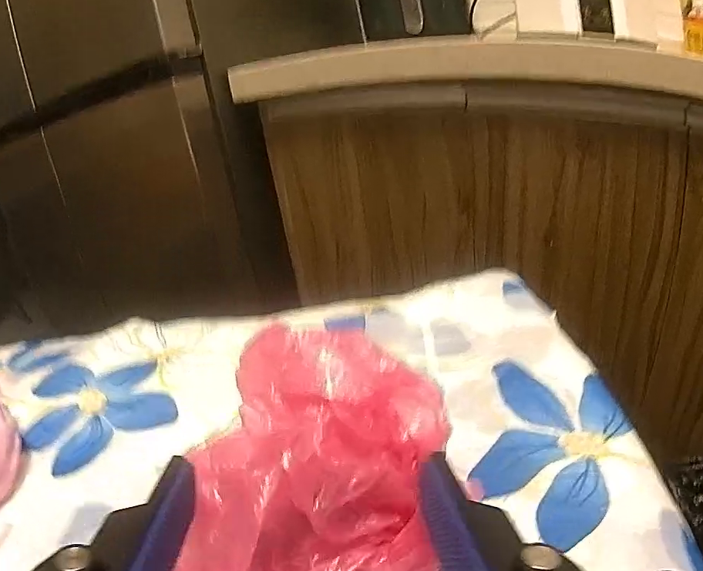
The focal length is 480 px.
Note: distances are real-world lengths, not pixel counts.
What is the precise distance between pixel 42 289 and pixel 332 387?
1.155 meters

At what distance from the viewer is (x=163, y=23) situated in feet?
1.783

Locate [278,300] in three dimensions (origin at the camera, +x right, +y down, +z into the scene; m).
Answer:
(-0.129, 0.027, 0.840)

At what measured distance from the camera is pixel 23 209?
34.40 inches

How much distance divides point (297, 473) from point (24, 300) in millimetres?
1298

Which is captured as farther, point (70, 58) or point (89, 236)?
point (89, 236)

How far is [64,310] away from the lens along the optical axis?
3.250ft

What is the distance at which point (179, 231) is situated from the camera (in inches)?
27.93

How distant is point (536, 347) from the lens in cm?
24.4

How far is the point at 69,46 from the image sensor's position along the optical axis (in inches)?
23.68

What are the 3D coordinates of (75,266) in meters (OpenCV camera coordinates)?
(-0.570, -0.056, 0.877)

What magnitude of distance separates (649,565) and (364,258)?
655 mm

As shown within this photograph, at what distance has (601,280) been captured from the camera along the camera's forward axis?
0.602 m

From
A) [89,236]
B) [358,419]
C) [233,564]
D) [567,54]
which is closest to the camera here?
[233,564]

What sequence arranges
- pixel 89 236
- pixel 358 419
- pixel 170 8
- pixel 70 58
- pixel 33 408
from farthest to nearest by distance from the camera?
pixel 89 236, pixel 70 58, pixel 170 8, pixel 33 408, pixel 358 419

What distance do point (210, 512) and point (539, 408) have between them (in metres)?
0.157

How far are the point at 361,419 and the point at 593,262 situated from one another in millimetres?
585

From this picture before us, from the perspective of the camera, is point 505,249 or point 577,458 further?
point 505,249

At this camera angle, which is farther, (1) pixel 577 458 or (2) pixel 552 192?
(2) pixel 552 192

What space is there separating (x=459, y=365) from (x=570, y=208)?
17.23 inches

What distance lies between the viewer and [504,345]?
249 millimetres

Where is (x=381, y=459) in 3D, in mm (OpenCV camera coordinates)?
(8, 44, 115)

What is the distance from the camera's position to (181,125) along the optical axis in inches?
24.06
